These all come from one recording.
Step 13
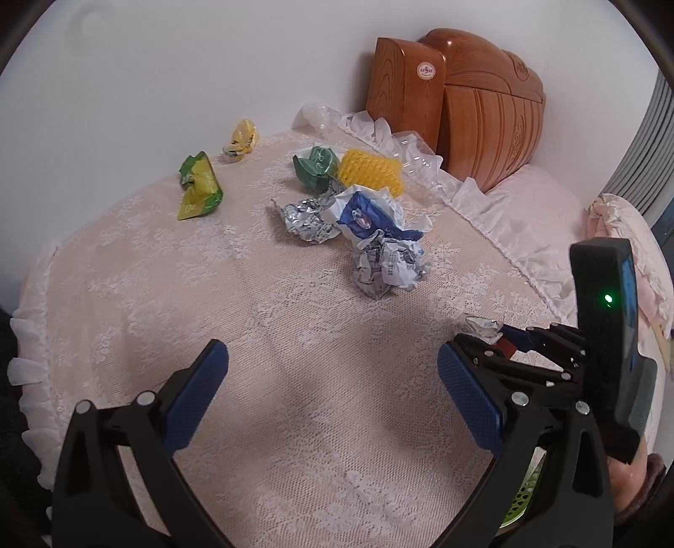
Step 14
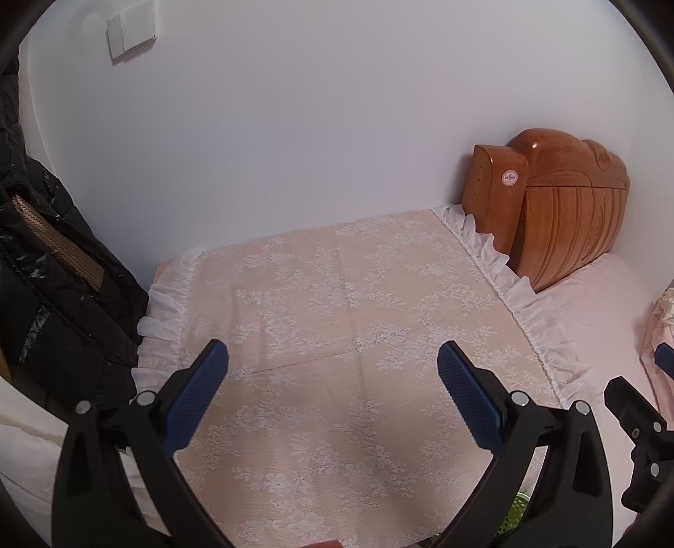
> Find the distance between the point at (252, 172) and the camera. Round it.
44 cm
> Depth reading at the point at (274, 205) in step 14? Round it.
50 cm
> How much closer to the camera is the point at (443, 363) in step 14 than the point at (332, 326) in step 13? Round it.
12 cm
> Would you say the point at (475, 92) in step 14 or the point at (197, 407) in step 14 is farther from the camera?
The point at (475, 92) in step 14
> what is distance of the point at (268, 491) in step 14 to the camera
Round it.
22 cm
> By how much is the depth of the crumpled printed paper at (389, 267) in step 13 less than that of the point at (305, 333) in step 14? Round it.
18 cm
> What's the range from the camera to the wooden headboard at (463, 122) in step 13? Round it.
46 cm
